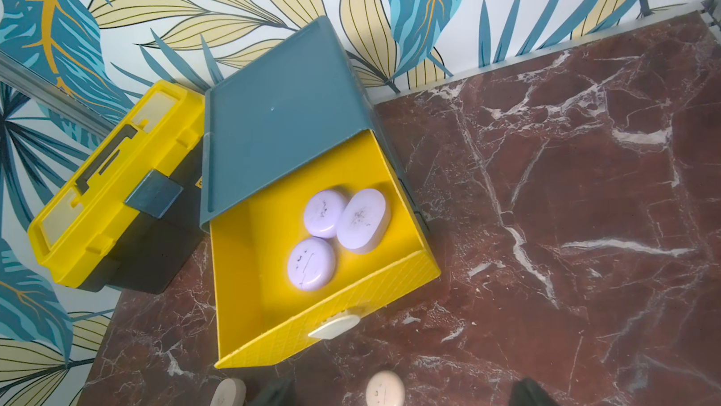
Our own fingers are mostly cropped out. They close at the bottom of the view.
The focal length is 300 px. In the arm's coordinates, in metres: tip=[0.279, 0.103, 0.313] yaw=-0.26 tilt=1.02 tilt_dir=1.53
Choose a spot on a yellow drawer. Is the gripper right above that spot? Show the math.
Yellow drawer: at (269, 315)
Spot straight below the gripper: (488, 403)
Offset right in the image ≈ -0.190 m
Offset up in the image ≈ 0.068 m
Image right, in the arm's axes = (cos(yaw), sin(yaw)) = (cos(-0.26), sin(-0.26)) = (0.966, -0.257)
Image up, in the arm's axes = (-sin(yaw), cos(yaw)) = (0.257, 0.966)
Move = offset right × image right + offset up × image up = -0.190 × (0.966, -0.257) + 0.068 × (0.257, 0.966) = (-0.166, 0.115) m
New position = tip + move = (0.279, 0.103) + (-0.166, 0.115) = (0.113, 0.218) m
Length of the move = √((-0.166)² + 0.115²) = 0.202 m
Lined up (within 0.02 m)? 0.202 ≥ 0.02, so no
